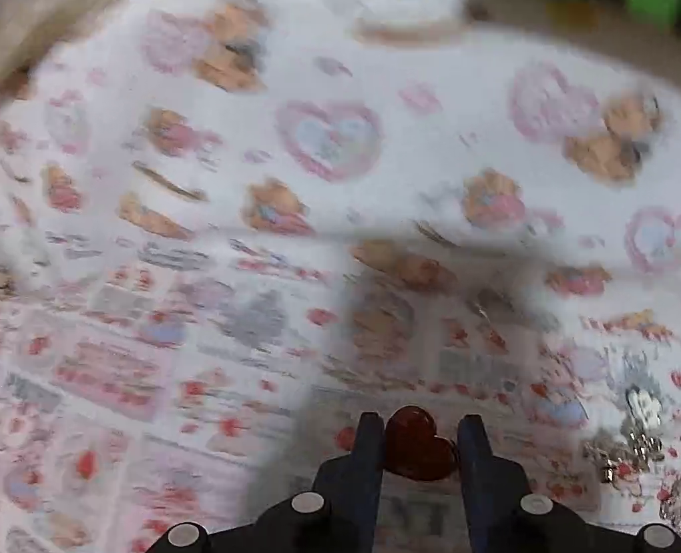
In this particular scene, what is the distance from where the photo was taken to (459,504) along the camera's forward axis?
0.371 feet

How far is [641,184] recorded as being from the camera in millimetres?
111

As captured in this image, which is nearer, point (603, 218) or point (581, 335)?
point (603, 218)

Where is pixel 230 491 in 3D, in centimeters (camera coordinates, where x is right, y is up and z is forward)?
(-4.0, -7.0, 12.1)

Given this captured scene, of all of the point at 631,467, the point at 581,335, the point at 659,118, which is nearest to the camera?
the point at 659,118

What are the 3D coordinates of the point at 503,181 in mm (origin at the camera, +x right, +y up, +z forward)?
(54, 33, 129)

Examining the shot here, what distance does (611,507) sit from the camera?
107mm

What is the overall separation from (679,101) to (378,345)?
144mm

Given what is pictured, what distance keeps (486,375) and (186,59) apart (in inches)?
6.54

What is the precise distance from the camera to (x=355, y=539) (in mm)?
67

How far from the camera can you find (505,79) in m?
0.105

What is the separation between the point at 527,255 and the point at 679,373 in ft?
0.340

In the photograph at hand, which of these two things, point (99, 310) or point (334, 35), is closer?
point (334, 35)

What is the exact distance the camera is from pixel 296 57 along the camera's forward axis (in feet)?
0.392

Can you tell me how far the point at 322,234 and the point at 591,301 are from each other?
126mm

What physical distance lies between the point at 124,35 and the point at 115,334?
13.1 cm

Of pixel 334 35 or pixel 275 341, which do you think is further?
pixel 275 341

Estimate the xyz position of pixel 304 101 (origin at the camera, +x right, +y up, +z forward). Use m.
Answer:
(-0.014, 0.059, 0.130)

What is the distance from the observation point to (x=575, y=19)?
8.5 cm

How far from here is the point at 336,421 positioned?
139mm

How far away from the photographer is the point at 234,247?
196 millimetres

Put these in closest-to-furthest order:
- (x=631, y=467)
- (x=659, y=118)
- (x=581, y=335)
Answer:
(x=659, y=118)
(x=631, y=467)
(x=581, y=335)
